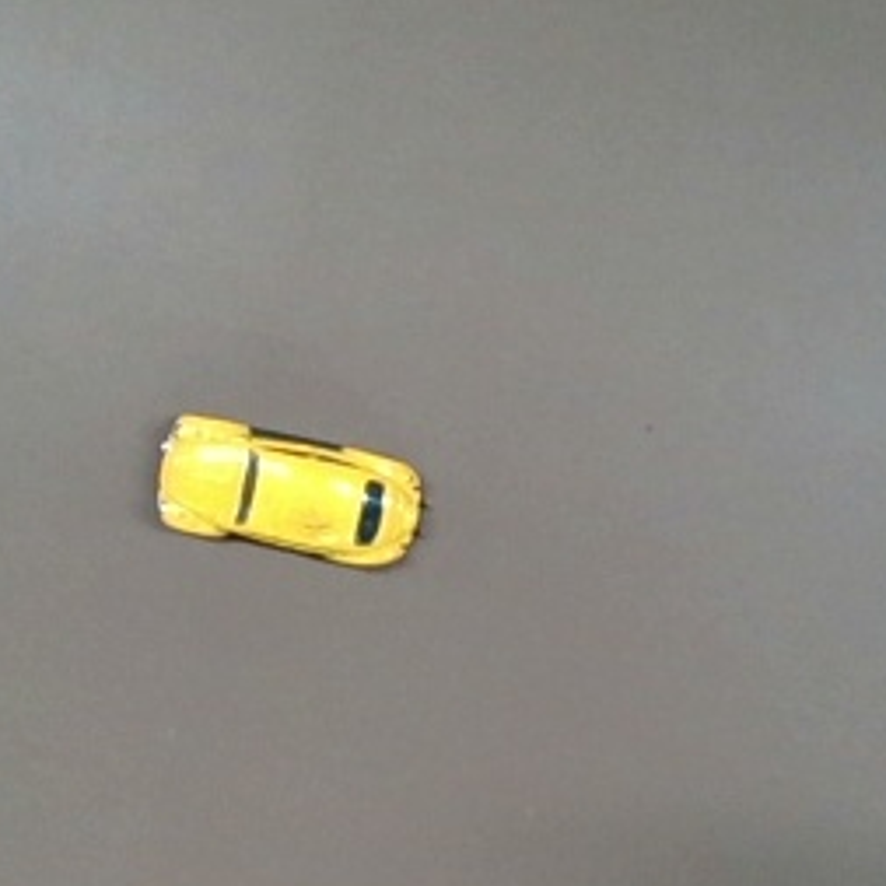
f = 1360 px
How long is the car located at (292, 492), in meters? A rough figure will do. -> 0.11
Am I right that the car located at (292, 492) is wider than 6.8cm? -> No
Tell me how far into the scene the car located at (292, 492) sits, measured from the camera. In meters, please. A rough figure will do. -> 0.53
